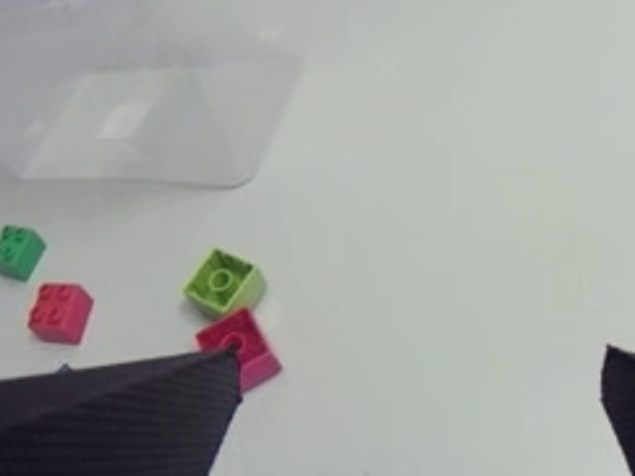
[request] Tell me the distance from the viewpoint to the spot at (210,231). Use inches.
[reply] 14.5 inches
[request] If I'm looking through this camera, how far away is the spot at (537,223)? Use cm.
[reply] 31.1 centimeters
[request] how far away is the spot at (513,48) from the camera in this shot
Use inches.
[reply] 16.0 inches
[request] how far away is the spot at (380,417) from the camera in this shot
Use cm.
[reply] 27.0 centimeters
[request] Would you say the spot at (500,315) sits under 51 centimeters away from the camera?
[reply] Yes
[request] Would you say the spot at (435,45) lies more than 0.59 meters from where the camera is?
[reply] No
